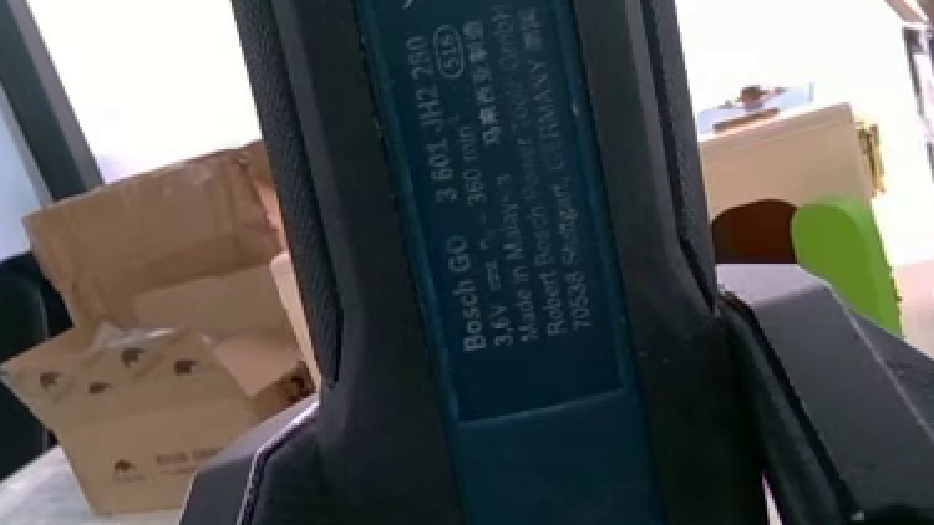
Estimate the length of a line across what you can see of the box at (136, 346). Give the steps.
True span ~ 16.7 cm
Edges: (8, 383), (283, 305)
Span in pixels = sqrt((283 - 8)**2 + (383 - 305)**2) = 286 px
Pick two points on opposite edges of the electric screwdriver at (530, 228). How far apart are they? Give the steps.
True span ~ 3.1 cm
Edges: (300, 275), (701, 194)
Span in pixels = sqrt((701 - 300)**2 + (275 - 194)**2) = 409 px
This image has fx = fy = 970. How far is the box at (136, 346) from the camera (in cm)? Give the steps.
Distance = focal length * true span / span in pixels = 970 * 16.7 / 286 = 56.6 cm
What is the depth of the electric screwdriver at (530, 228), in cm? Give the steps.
Distance = focal length * true span / span in pixels = 970 * 3.1 / 409 = 7.4 cm
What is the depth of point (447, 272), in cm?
7.0
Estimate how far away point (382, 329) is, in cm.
7.2
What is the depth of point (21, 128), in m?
1.13
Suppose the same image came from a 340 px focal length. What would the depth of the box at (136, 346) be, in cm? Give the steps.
Distance = focal length * true span / span in pixels = 340 * 16.7 / 286 = 19.9 cm
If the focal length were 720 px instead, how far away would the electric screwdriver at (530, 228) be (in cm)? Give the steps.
Distance = focal length * true span / span in pixels = 720 * 3.1 / 409 = 5.5 cm
